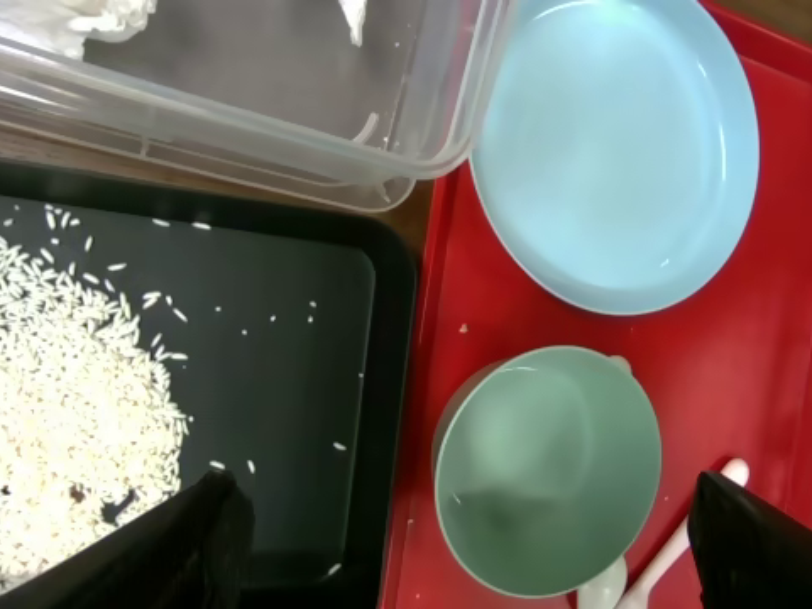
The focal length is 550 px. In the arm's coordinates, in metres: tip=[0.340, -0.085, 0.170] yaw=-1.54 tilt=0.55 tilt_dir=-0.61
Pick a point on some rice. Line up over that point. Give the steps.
Rice: pixel (31, 406)
Where the gripper would land: (339, 367)
Offset right in the image ≈ -0.123 m
Offset up in the image ≈ -0.011 m
Image right, in the arm's axes = (cos(yaw), sin(yaw)) = (cos(-1.54), sin(-1.54)) = (0.031, -1.000)
Image up, in the arm's axes = (-sin(yaw), cos(yaw)) = (1.000, 0.031)
Move = offset right × image right + offset up × image up = -0.123 × (0.031, -1.000) + (-0.011) × (1.000, 0.031) = (-0.015, 0.123) m
Goal = tip + move = (0.340, -0.085) + (-0.015, 0.123) = (0.325, 0.038) m
Distance to move = √((-0.015)² + 0.123²) = 0.124 m
Lined up already (within 0.02 m)? 0.124 ≥ 0.02, so no
